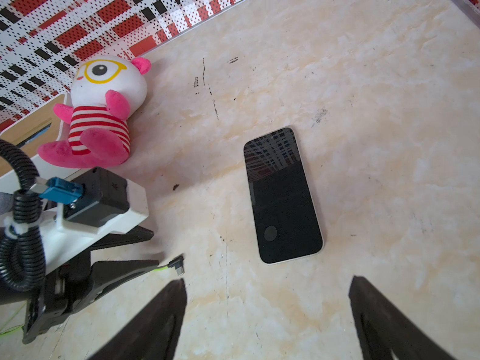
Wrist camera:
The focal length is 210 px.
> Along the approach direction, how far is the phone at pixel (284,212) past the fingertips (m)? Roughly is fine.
About 0.13 meters, forward only.
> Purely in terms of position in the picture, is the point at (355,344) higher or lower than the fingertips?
In the picture, the point at (355,344) appears lower than the fingertips.
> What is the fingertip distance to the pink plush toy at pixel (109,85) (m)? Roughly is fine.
0.38 meters in a straight line.
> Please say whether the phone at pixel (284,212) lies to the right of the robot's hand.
Yep
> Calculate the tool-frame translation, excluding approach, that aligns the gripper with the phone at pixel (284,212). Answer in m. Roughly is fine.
The gripper should go 0.02 meters right and 0.05 meters down.
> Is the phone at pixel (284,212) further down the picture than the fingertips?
Nope.
